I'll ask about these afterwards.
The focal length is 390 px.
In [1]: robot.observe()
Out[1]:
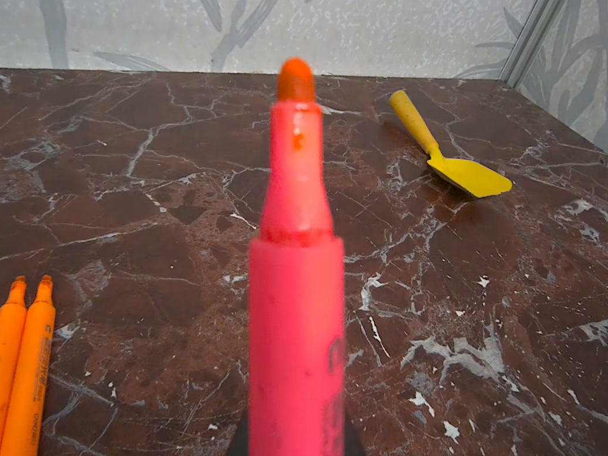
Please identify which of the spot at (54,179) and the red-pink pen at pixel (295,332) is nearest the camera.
The red-pink pen at pixel (295,332).
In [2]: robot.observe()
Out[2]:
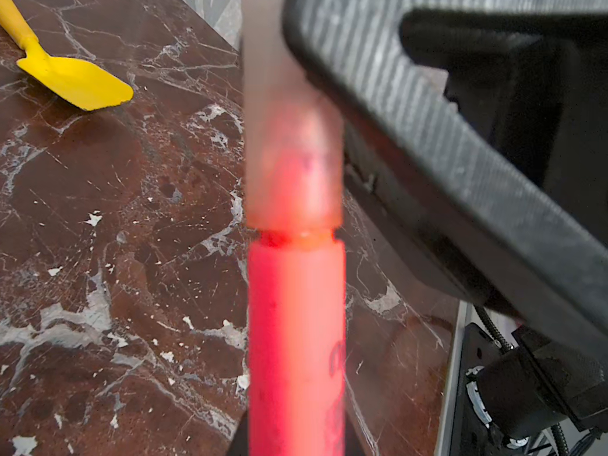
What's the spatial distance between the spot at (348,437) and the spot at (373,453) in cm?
24.6cm.
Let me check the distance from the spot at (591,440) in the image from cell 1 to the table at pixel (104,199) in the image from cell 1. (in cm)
39.9cm.
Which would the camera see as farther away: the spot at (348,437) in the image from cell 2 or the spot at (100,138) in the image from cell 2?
The spot at (100,138) in the image from cell 2.
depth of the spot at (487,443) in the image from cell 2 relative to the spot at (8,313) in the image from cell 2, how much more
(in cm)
13.3cm.
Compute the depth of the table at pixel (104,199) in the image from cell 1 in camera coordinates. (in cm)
33.3cm.
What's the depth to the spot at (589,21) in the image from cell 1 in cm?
67.3cm.
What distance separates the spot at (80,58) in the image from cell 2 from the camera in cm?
39.0cm.
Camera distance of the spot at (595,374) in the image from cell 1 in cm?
30.9cm.
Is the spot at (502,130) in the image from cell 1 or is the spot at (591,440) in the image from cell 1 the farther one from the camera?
The spot at (502,130) in the image from cell 1.
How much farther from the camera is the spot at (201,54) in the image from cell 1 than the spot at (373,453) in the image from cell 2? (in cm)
25.9cm.
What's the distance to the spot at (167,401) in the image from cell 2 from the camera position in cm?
23.8cm.
